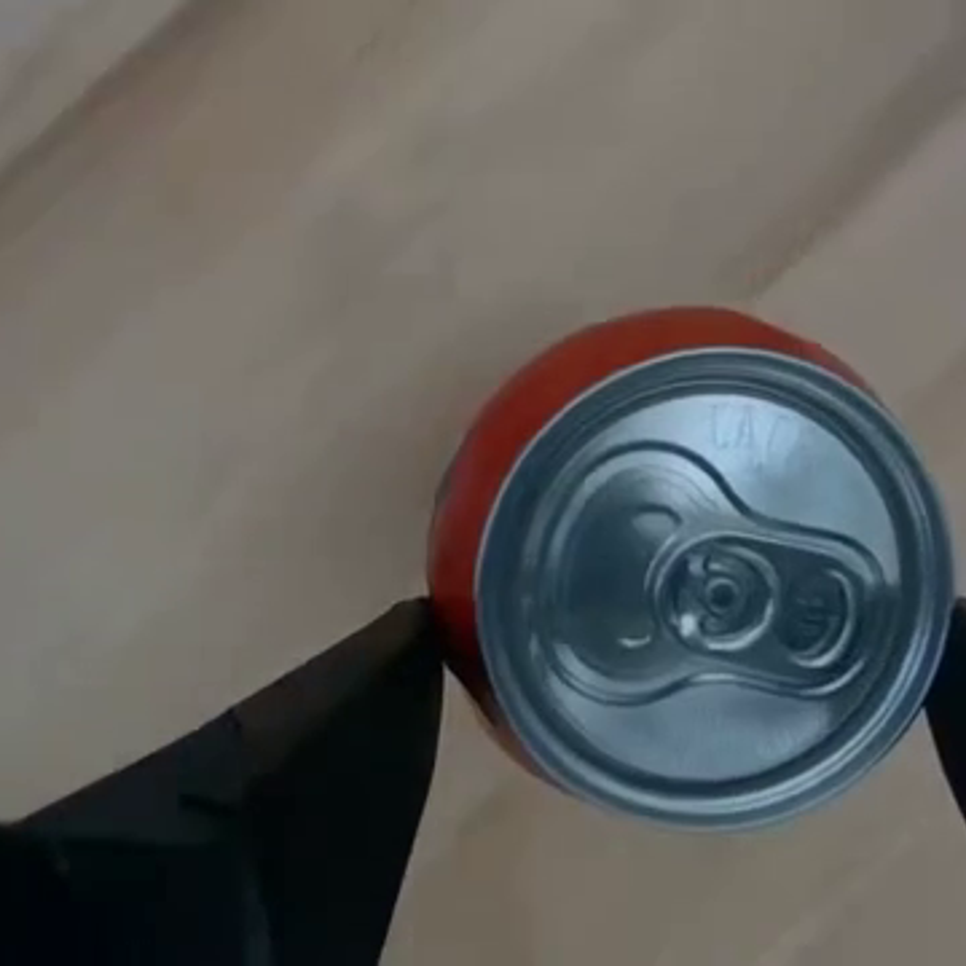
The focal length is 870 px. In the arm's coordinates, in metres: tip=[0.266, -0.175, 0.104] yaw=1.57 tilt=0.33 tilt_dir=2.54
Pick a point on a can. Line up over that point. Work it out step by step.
Can: pixel (696, 562)
Spot straight below the gripper: (671, 644)
Offset right in the picture ≈ -0.001 m
Offset up in the picture ≈ 0.013 m
Picture right, in the arm's axes = (cos(yaw), sin(yaw)) = (cos(1.57), sin(1.57)) = (0.001, 1.000)
Picture up, in the arm's axes = (-sin(yaw), cos(yaw)) = (-1.000, 0.001)
Move = offset right * picture right + offset up * picture up = -0.001 * (0.001, 1.000) + 0.013 * (-1.000, 0.001) = (-0.013, -0.001) m
Target = tip + move = (0.266, -0.175) + (-0.013, -0.001) = (0.253, -0.176) m
Distance to move = sqrt((-0.013)^2 + (-0.001)^2) = 0.013 m
Already lined up (within 0.02 m)? 0.013 < 0.02, so yes
